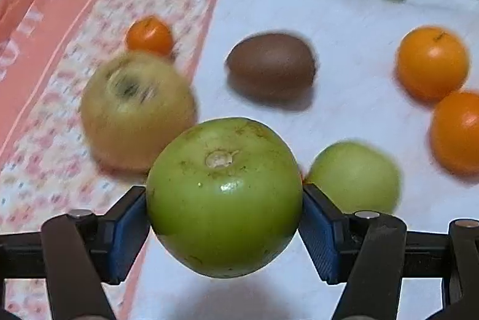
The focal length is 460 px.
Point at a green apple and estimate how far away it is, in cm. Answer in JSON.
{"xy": [225, 189], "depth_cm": 12.4}
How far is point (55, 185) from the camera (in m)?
0.27
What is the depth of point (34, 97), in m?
0.32
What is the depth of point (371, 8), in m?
0.42
